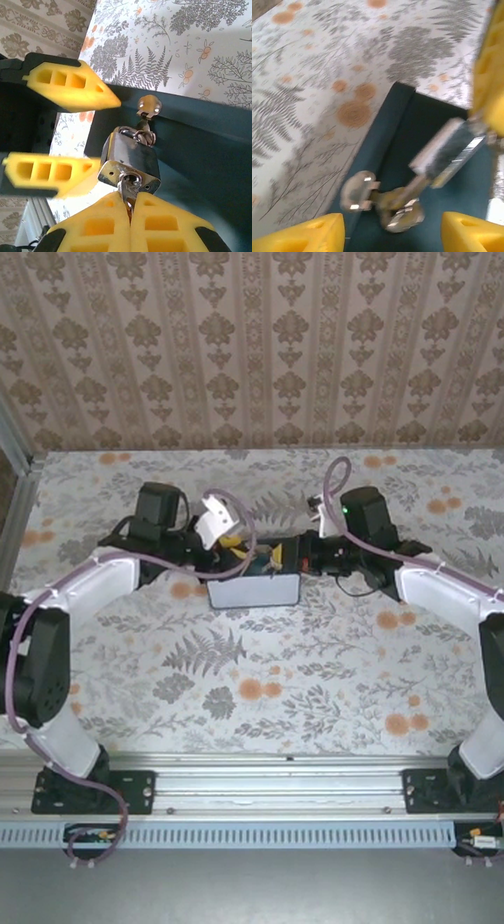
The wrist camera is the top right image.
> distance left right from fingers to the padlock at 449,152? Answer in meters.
Maybe 0.021 meters right.
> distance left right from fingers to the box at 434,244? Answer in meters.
Maybe 0.020 meters right.
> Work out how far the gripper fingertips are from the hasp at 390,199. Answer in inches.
The gap is 0.5 inches.
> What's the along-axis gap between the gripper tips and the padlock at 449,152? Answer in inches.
0.2 inches more.
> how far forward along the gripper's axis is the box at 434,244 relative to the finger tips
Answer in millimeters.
The box at 434,244: 7 millimeters.
